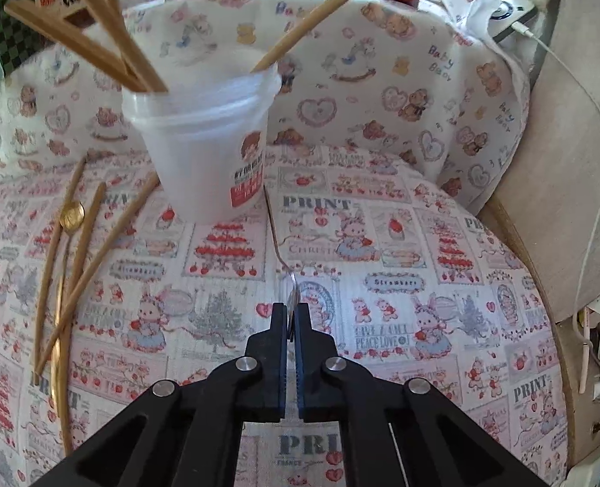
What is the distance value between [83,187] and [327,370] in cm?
27.1

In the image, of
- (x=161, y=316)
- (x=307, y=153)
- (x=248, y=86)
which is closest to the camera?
(x=248, y=86)

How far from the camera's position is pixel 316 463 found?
0.338ft

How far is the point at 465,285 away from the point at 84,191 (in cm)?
34.9

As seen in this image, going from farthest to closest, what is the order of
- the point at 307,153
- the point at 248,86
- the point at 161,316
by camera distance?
the point at 307,153 → the point at 161,316 → the point at 248,86

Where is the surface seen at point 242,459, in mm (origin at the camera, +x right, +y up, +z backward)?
(-28, -110, -101)

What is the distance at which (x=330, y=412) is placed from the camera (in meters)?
0.066

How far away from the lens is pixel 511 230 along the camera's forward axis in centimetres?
23.8

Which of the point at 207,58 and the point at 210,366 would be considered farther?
the point at 207,58

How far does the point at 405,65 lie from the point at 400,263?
170 millimetres

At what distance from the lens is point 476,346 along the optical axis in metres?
0.148

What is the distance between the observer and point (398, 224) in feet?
0.666

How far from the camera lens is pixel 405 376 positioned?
0.441 ft

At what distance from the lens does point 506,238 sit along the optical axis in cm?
24.5

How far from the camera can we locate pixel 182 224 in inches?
7.21

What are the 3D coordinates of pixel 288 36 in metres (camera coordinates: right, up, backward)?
(-0.005, 0.104, -0.105)

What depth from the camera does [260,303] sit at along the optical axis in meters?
0.155

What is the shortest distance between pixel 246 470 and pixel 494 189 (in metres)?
0.354

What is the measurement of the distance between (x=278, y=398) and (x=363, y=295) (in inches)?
4.23

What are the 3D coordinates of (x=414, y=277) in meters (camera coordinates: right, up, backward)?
(0.081, -0.024, -0.176)

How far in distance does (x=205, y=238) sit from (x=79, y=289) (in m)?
0.101

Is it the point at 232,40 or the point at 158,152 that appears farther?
the point at 232,40
